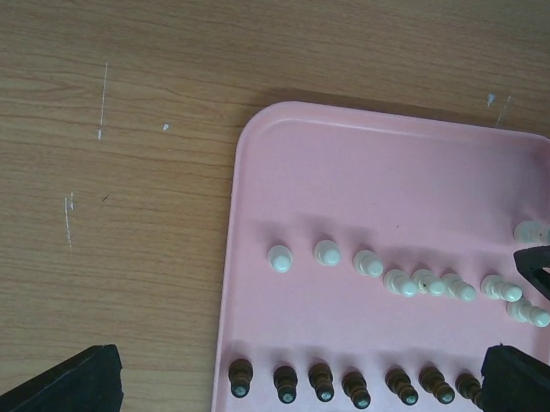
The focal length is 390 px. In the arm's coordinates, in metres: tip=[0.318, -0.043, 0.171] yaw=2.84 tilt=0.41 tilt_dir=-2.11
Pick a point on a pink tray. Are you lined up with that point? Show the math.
Pink tray: pixel (433, 194)
Going straight down, the gripper lands at: (277, 274)
Offset right in the picture ≈ 0.104 m
Offset up in the picture ≈ 0.051 m
Picture right, in the arm's axes = (cos(yaw), sin(yaw)) = (cos(2.84), sin(2.84)) = (-0.955, 0.297)
Picture up, in the arm's axes = (-sin(yaw), cos(yaw)) = (-0.297, -0.955)
Move = offset right · picture right + offset up · picture up = 0.104 · (-0.955, 0.297) + 0.051 · (-0.297, -0.955) = (-0.114, -0.018) m
Goal = tip + move = (0.318, -0.043) + (-0.114, -0.018) = (0.204, -0.061) m
Distance to move = √((-0.114)² + (-0.018)²) = 0.115 m
Lined up (within 0.02 m)? 0.115 ≥ 0.02, so no
